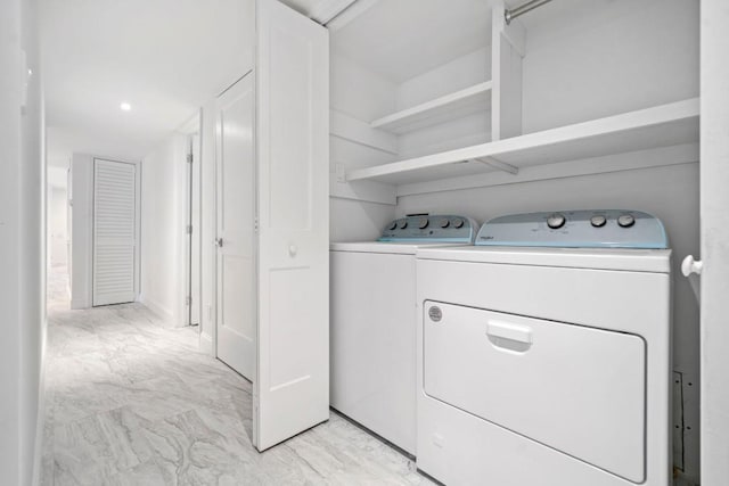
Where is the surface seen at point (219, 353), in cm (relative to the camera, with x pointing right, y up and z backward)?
(-116, -88, -268)

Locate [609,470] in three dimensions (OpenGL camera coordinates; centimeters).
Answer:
(67, -62, -92)

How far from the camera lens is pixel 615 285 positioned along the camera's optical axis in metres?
0.91

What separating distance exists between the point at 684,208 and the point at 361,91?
1.71m

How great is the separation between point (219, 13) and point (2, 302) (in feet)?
5.60

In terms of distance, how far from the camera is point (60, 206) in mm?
8508

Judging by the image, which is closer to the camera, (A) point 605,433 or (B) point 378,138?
(A) point 605,433

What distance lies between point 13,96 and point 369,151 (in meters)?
1.70

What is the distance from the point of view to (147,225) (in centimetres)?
457

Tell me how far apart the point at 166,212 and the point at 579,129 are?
3.94m

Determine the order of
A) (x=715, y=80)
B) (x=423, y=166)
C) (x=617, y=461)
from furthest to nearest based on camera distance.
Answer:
(x=423, y=166) > (x=617, y=461) > (x=715, y=80)

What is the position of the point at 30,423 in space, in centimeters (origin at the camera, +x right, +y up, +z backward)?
(-102, -55, -102)

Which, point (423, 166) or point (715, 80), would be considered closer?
point (715, 80)

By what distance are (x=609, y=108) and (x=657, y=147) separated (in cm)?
28

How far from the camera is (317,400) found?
5.57 feet

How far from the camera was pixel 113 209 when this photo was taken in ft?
15.1

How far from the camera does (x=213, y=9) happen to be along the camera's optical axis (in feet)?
5.53

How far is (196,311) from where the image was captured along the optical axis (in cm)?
359

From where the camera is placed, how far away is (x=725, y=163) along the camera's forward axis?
708 mm

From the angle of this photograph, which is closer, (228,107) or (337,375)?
(337,375)

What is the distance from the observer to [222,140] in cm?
263

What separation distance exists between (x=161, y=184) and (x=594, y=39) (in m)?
4.26

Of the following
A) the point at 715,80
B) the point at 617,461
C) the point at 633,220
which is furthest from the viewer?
the point at 633,220
